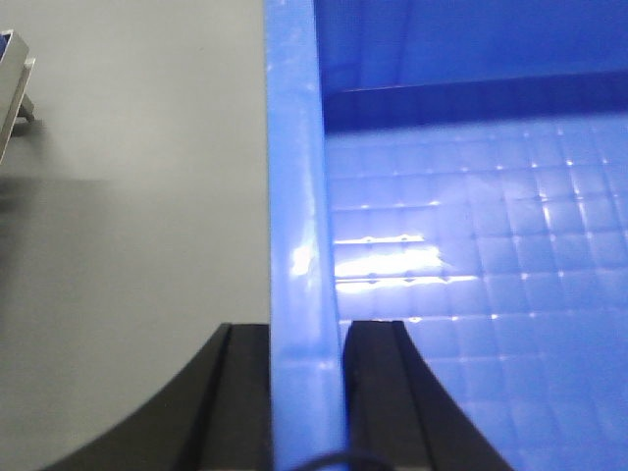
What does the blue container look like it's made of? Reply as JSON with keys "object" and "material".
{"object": "blue container", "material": "plastic"}

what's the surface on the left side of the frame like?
Plain, smooth grey surface

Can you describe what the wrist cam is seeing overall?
The camera looks down over a thick, glossy blue rim that runs vertically through the middle of the view. To the right is the blue interior with grid lines and a bright light reflection, and to the left is a plain grey surface with part of a metallic-looking object at the edge. Dark gripper fingers show at the bottom, on both sides of the rim, and no loose items are visible inside the blue area.

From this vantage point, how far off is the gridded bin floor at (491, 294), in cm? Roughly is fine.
27

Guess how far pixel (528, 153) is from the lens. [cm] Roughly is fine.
30

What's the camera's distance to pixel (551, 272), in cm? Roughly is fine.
27

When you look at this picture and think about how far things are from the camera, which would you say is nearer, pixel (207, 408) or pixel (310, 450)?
pixel (207, 408)

